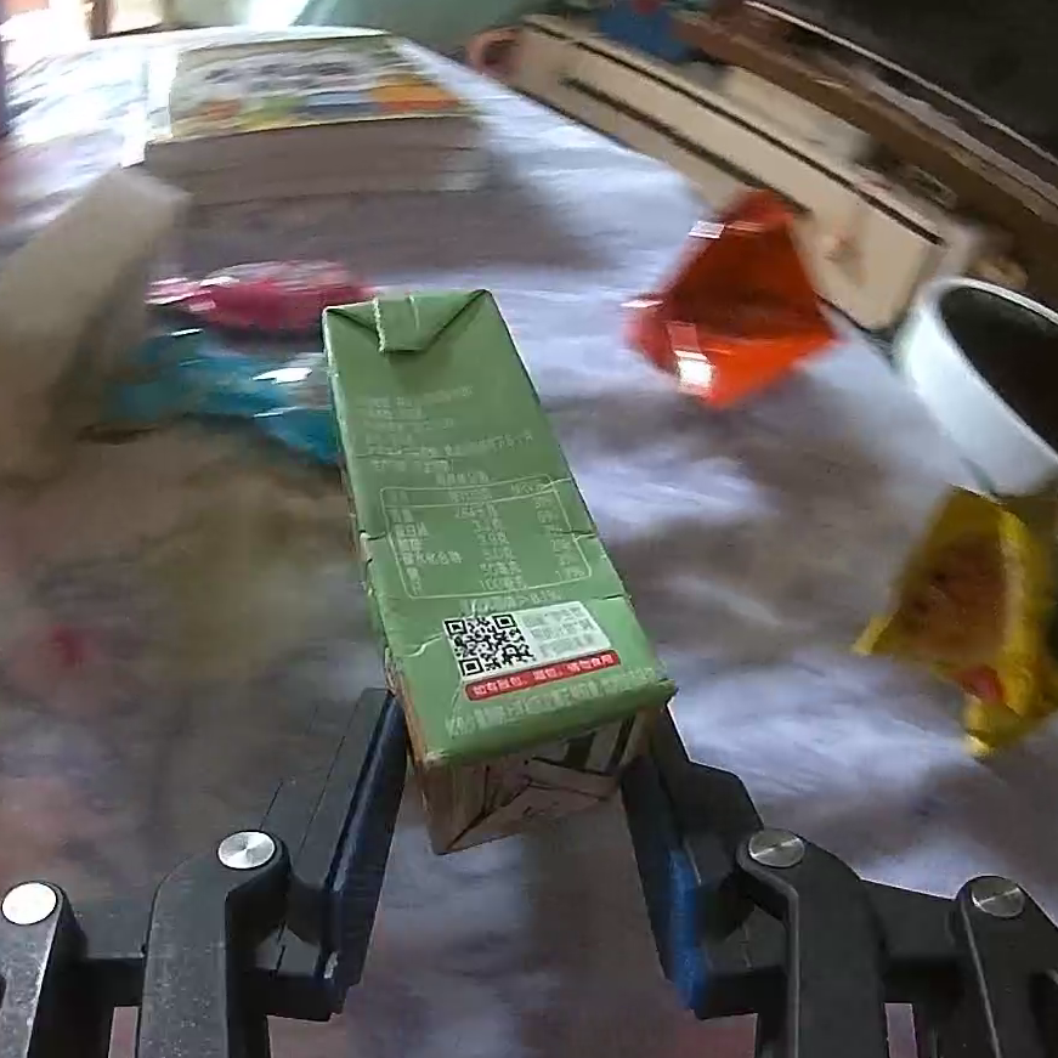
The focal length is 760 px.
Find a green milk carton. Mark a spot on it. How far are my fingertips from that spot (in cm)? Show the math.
Where the fingertips would meet: at (510, 710), depth ≈ 13.1 cm
Green milk carton: at (476, 511), depth ≈ 10.4 cm
Ahead = object depth - fingertip depth = 10.4 - 13.1 = -2.7 cm
Right of the fingertips ≈ -0.5 cm
Down from the fingertips ≈ -3.5 cm
Total distance = sqrt(ahead^2 + right^2 + down^2) = sqrt((-2.7)^2 + (-0.5)^2 + (-3.5)^2) = 4.4 cm
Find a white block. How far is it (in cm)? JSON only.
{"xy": [66, 331], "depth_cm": 15.1}
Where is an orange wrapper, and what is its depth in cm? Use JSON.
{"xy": [731, 318], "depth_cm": 21.8}
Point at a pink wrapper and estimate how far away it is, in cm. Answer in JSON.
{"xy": [271, 294], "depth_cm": 22.1}
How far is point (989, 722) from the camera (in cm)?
15.1
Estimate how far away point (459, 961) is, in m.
0.124
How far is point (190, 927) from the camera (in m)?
0.063
